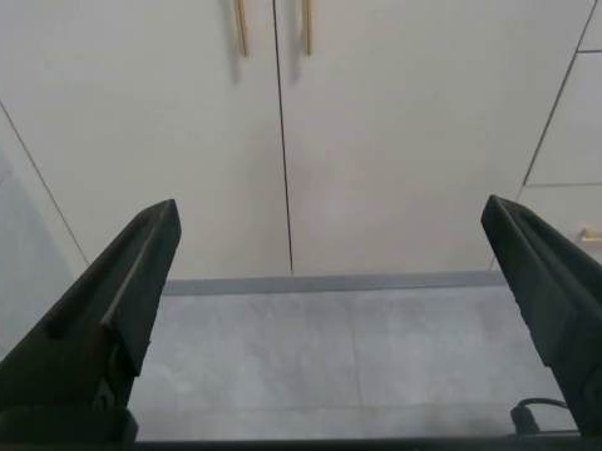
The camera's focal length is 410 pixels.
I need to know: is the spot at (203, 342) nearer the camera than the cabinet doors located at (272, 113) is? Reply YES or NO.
NO
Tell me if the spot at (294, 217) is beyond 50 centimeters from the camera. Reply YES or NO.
YES
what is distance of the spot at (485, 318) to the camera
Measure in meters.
0.83
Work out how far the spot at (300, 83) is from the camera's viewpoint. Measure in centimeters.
51
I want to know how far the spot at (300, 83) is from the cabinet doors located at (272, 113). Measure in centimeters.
5
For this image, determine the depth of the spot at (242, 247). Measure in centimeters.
71
